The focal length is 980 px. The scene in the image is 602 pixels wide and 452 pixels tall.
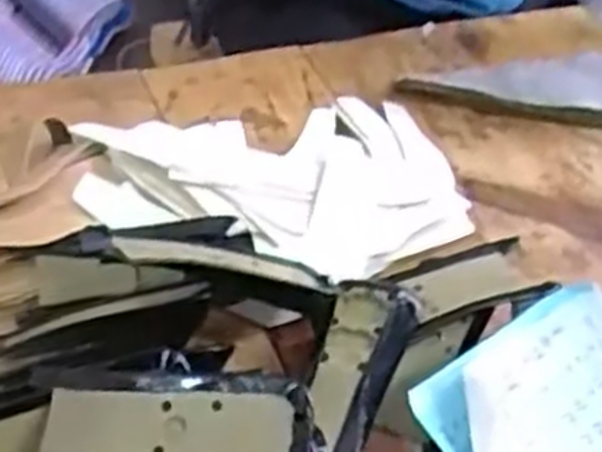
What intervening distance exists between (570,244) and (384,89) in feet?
0.575

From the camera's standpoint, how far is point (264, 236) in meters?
0.513

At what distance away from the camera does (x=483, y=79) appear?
2.226 ft

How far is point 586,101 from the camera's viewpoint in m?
0.675

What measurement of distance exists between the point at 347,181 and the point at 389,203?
0.094ft

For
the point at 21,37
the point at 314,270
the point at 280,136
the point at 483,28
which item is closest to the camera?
the point at 314,270

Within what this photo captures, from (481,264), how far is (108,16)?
1452mm

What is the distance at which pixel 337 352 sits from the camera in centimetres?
46.3

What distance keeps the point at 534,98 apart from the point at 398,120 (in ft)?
0.334

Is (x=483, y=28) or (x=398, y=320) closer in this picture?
(x=398, y=320)

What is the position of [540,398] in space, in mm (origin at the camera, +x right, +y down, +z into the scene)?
(111, 80, 468)

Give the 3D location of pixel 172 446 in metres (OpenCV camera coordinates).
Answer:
(-0.049, 0.084, 0.379)

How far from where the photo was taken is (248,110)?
2.144 feet

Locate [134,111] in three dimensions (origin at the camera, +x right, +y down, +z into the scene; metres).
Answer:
(-0.109, -0.075, 0.634)

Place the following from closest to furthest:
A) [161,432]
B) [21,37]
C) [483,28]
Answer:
[161,432], [483,28], [21,37]

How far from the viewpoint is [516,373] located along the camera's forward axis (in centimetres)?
47.0

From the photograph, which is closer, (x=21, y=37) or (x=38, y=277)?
(x=38, y=277)

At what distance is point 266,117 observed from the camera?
2.136 ft

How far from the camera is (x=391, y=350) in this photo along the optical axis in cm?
46.7

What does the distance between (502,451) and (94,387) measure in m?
0.177

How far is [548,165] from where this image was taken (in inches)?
25.07

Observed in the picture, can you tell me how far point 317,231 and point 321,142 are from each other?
108 mm
